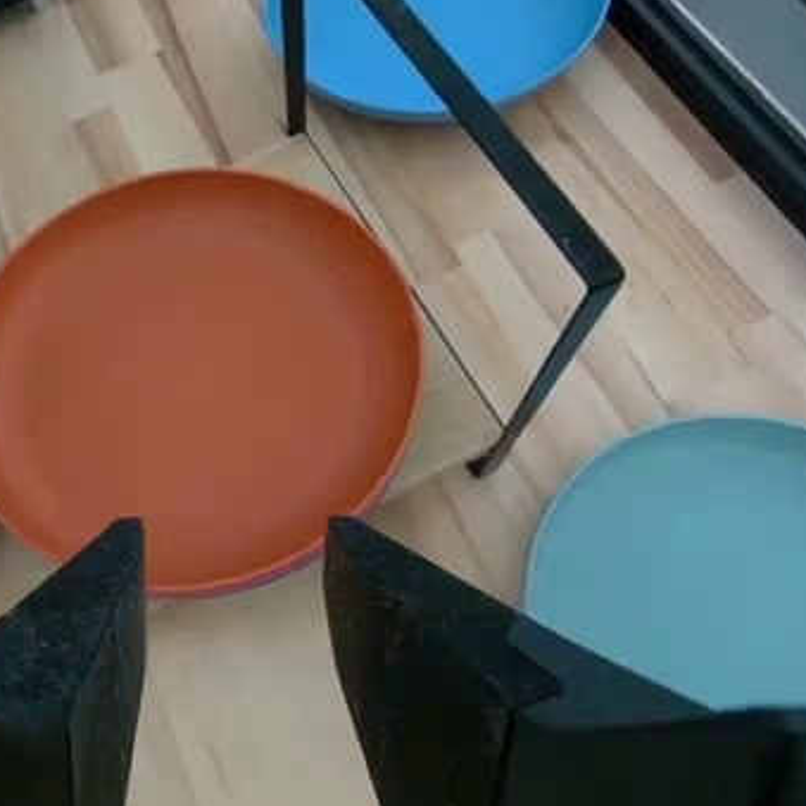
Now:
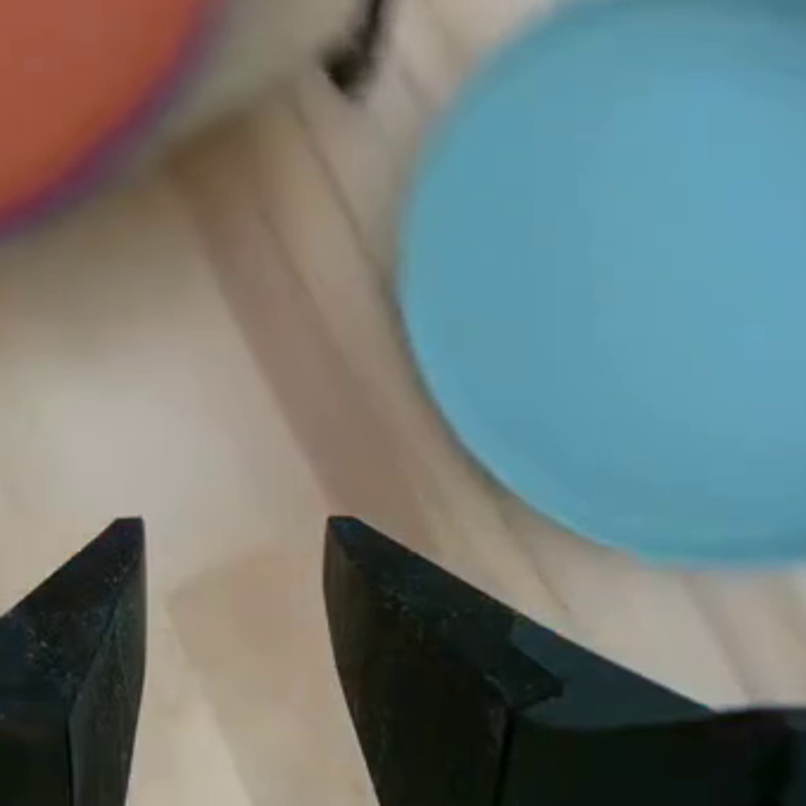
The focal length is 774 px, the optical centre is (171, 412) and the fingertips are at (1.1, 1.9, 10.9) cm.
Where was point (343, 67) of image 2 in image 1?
[476, 464]
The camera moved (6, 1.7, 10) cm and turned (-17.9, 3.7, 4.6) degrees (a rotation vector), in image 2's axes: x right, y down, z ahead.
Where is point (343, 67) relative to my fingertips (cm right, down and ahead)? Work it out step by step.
In image 1: (476, 464)
Lens distortion: small
Without the rotation = (476, 464) rotated by (17.9, -3.7, -4.6) degrees = (422, 197)
Parallax in y = 197 − 67 = 130 px
Pixels from centre = 197 − 412 = -215 px
Depth = (focal length × move down − pixels from centre × move ahead) / parallax = (774 × 1.7 − (-215) × 10) / 130 = (1315.8 − (-2150)) / 130 = 3465.8 / 130 = 26.7 cm
Right of the camera = (x − centre x) × depth / focal length = (343 − 171) × 26.7 / 774 = 5.9 cm
Down from the camera = (y − centre y) × depth / focal length = (67 − 412) × 26.7 / 774 = -11.9 cm
From the fingertips = (right, down, depth) − fingertips = (5.9, -11.9, 26.7) − (1.1, 1.9, 10.9) = (4.8, -13.8, 15.8) cm
Would closing now pinch that exact spot? no
